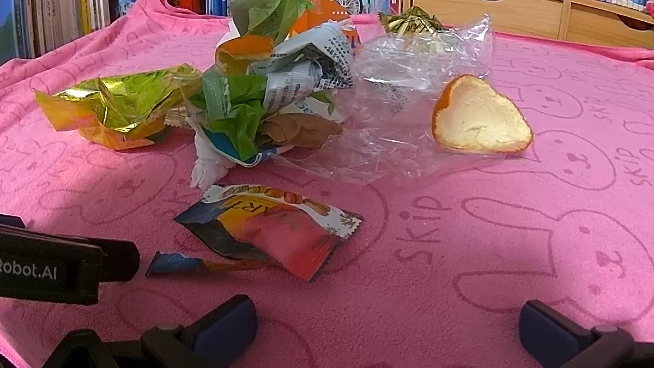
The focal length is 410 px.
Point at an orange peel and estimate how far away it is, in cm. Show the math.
Location: (479, 124)
Opposite edges: (482, 79), (482, 154)
Size in pixels = 154 - 79 = 75 px
Physical size ≈ 4.2 cm
Distance from the camera = focal length · physical size / size in pixels = 410 · 4.2 / 75 = 23.0 cm
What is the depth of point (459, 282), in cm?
16.6
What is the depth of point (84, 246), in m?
0.120
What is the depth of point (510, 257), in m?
0.179
